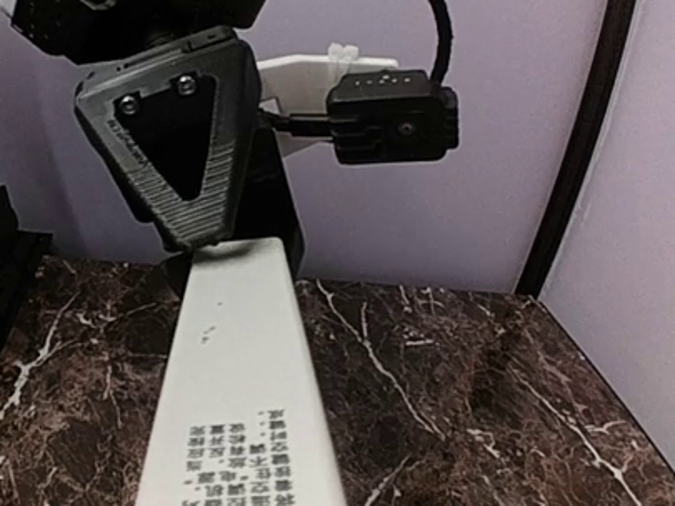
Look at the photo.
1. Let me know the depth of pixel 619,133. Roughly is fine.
29 inches or so.
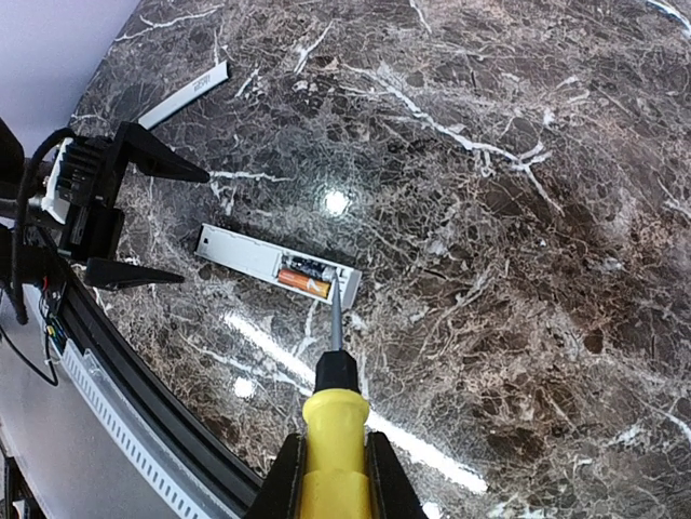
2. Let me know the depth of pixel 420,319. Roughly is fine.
10 inches or so.
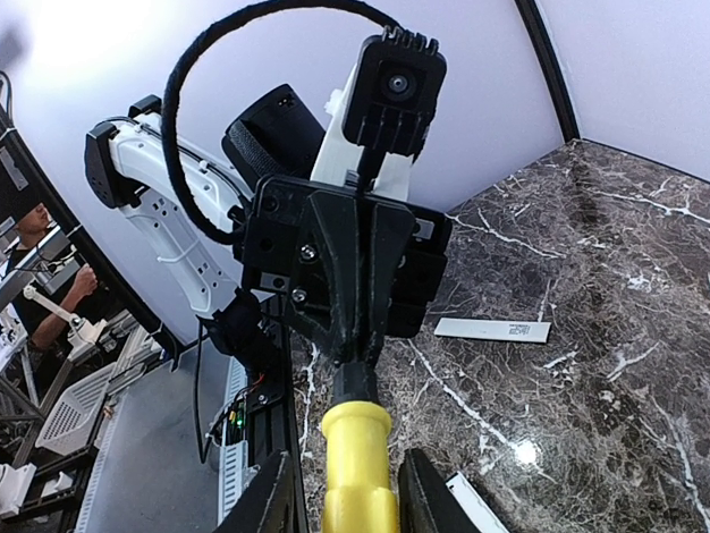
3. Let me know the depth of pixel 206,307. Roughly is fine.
20 inches or so.
